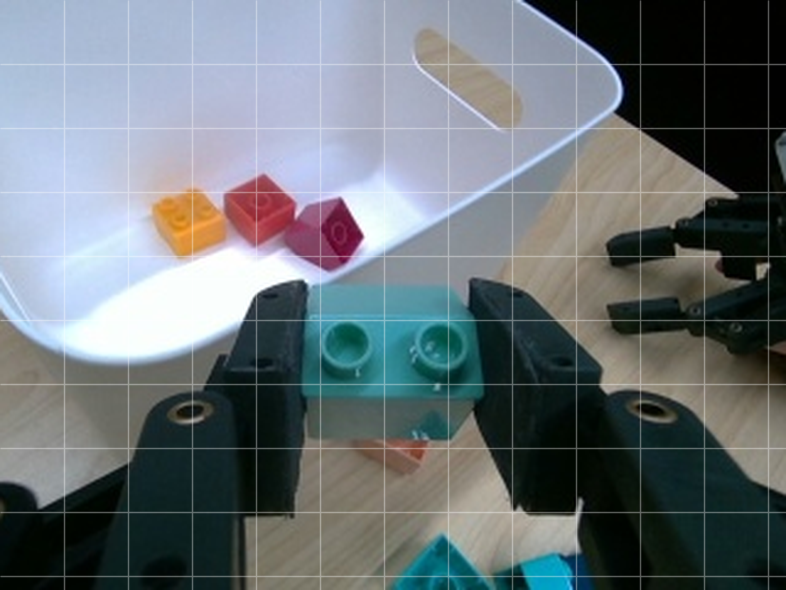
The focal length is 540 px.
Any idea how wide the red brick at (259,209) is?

0.039 m.

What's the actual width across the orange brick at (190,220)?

0.034 m.

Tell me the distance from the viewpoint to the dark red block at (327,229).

0.312 m.

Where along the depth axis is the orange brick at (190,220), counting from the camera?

0.309 m.

